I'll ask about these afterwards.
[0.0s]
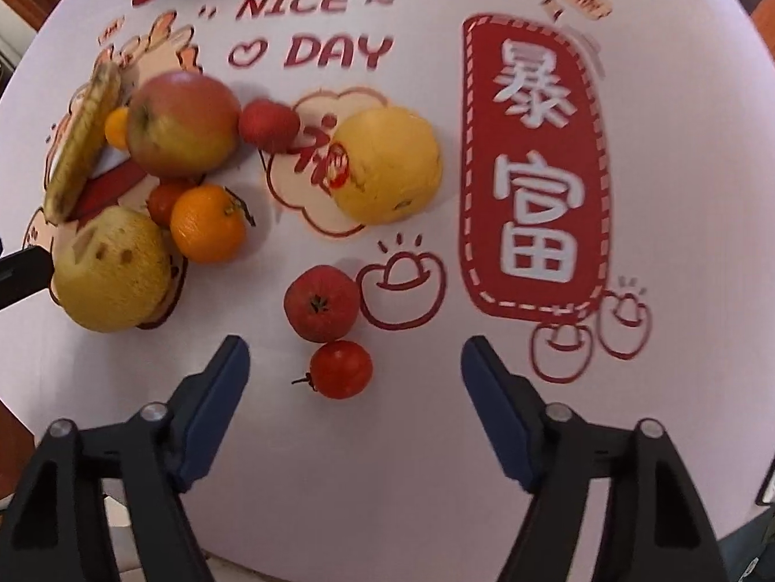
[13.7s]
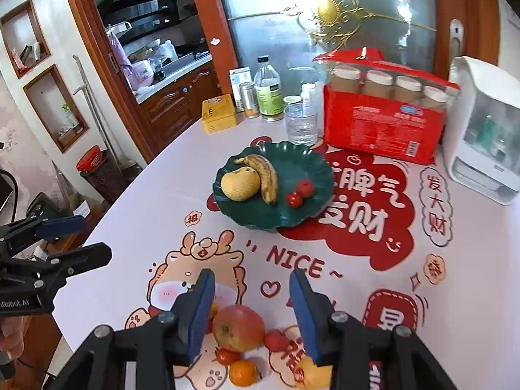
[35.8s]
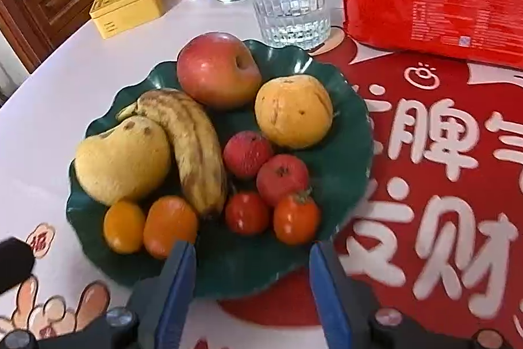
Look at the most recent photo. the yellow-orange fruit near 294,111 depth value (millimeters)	227
